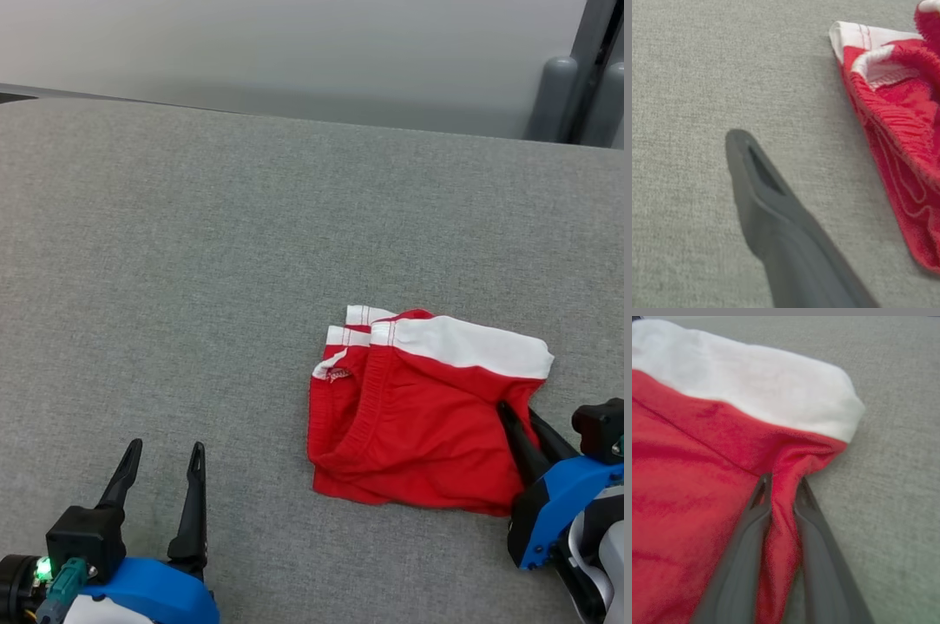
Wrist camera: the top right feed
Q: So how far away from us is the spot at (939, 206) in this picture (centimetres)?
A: That's 16.4 cm.
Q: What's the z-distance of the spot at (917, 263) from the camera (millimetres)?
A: It's 168 mm away.
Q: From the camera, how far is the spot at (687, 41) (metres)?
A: 0.222 m.
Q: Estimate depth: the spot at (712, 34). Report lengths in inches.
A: I'd say 9.2 in.
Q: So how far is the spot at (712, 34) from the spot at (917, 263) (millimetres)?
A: Close to 158 mm.
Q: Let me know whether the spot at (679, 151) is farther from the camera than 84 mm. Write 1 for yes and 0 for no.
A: 1
